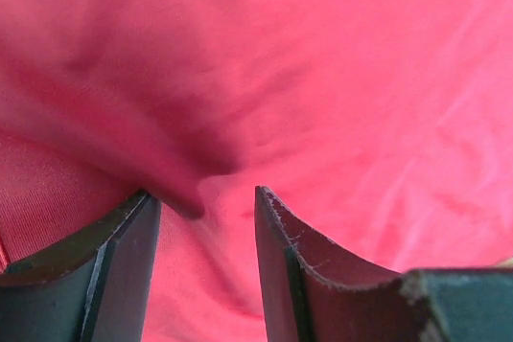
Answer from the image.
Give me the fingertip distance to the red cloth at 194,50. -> 5.8 centimeters.
